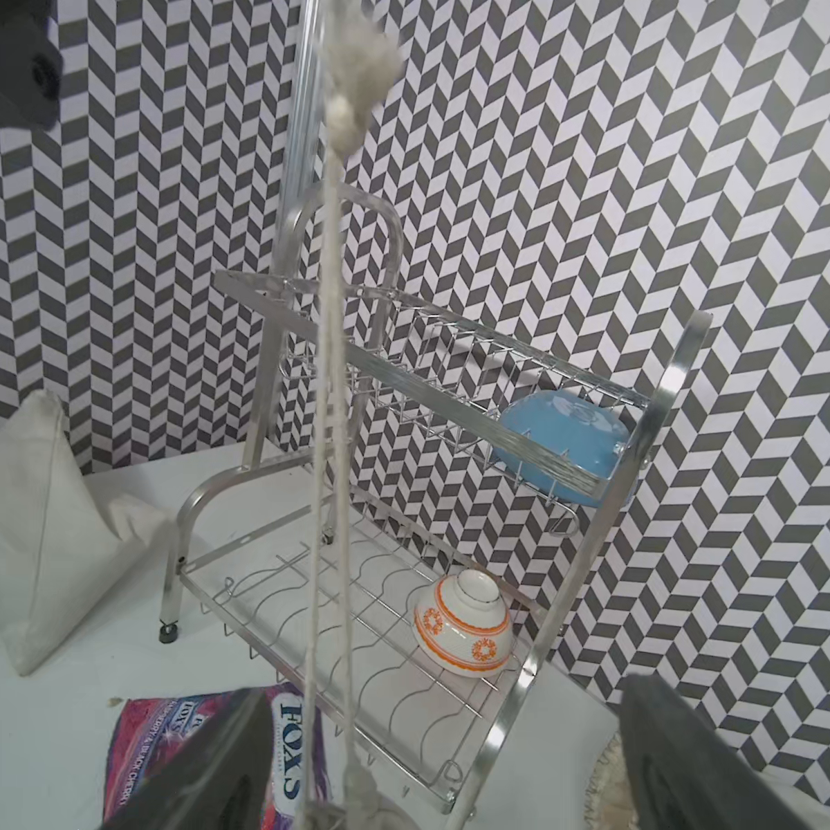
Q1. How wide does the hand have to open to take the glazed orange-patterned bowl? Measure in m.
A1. Roughly 0.101 meters

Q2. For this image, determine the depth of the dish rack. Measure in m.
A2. Roughly 0.475 meters

